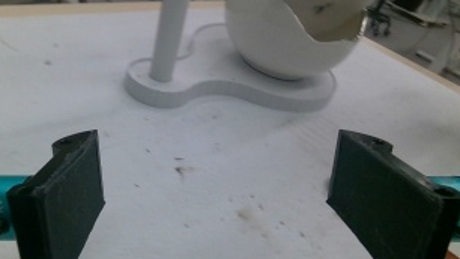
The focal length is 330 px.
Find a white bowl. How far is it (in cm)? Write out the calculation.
Location: (275, 44)
Opposite edges: (226, 9), (347, 54)
Apparent size = √((347 − 226)² + (54 − 9)²) = 129 px
Physical size ≈ 12.1 cm
Depth = focal length × physical size / apparent size = 330 × 12.1 / 129 = 31.0 cm
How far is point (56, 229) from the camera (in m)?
0.072
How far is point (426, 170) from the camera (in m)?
0.299
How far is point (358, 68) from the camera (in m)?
0.459
